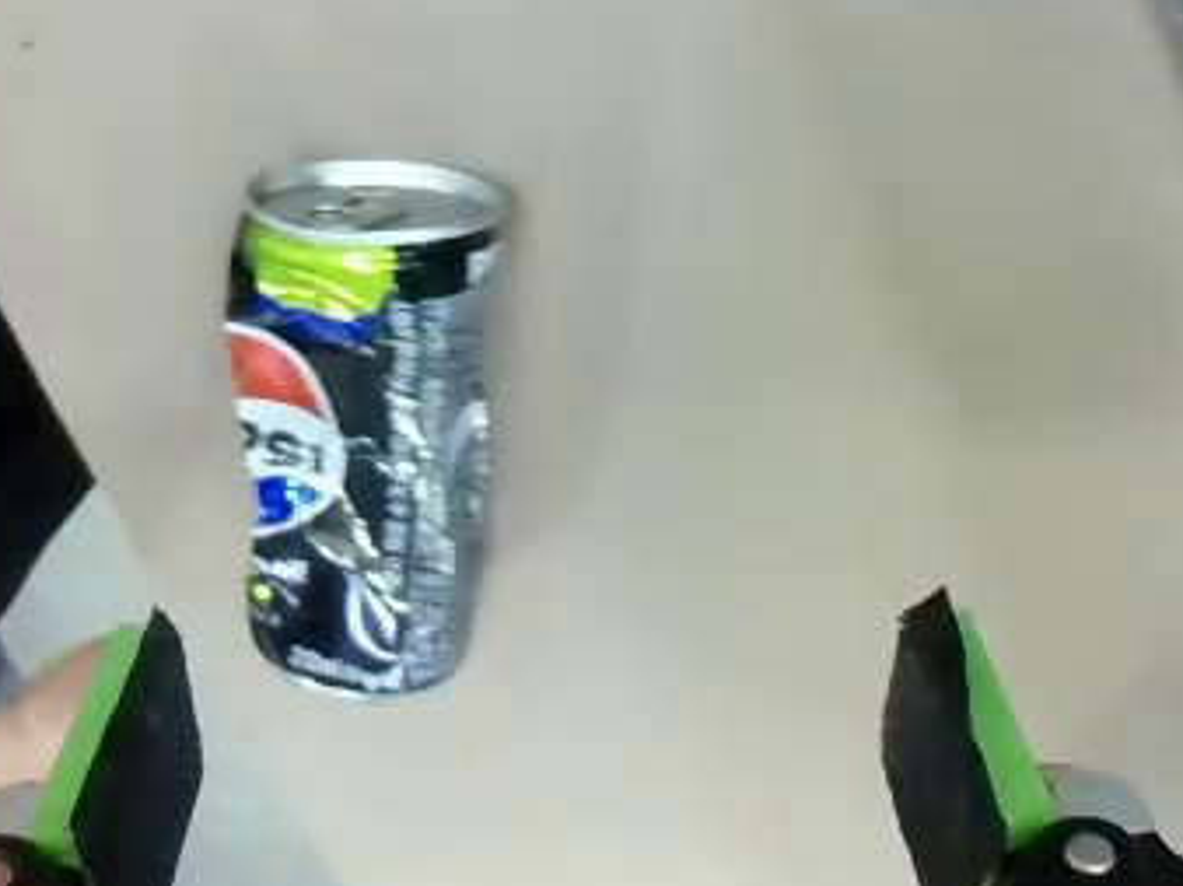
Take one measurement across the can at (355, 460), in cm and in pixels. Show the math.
Real span ≈ 11.3 cm
Endpoints: (343, 690), (371, 162)
Apparent span = sqrt((371 - 343)^2 + (690 - 162)^2) = 529 px
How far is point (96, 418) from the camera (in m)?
0.32
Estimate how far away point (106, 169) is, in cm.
29.2
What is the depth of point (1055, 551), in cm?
26.0
